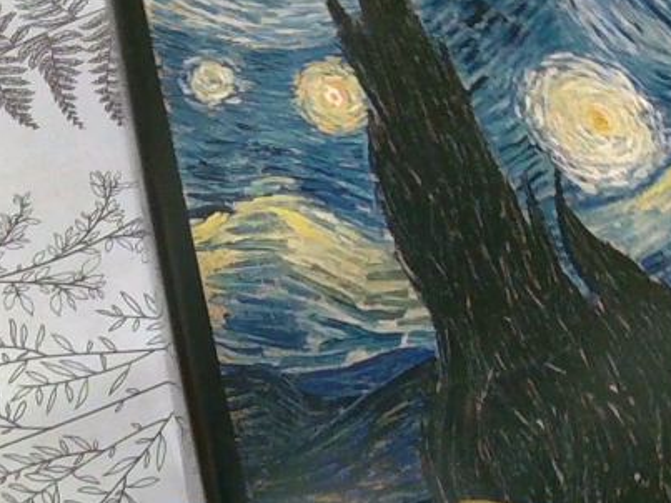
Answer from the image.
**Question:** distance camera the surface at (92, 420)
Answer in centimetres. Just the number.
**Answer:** 16.5

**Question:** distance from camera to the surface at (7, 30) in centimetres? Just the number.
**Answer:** 20.5

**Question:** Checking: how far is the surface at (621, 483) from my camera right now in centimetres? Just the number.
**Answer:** 10.9

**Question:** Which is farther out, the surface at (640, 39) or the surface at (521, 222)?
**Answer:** surface at (640, 39)

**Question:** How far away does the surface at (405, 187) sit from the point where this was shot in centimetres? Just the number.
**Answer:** 11.4

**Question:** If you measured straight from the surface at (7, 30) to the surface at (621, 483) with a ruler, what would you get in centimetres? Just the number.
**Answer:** 21.0

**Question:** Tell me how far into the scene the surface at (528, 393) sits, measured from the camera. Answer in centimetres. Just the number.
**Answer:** 10.9

